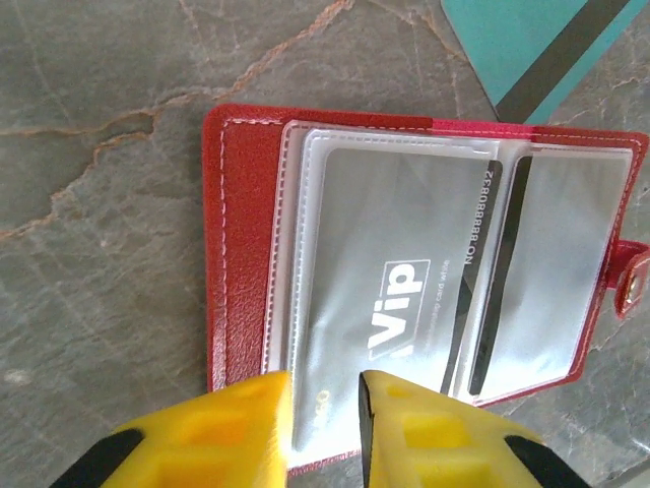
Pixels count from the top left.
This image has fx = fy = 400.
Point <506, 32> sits 110 millimeters from the camera.
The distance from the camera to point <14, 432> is 86 millimeters.
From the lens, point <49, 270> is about 80 millimeters away.
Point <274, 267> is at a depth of 91 millimeters.
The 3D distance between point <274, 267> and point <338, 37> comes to 55 millimeters.
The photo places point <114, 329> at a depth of 89 millimeters.
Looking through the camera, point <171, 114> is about 81 millimeters away.
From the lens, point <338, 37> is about 91 millimeters away.
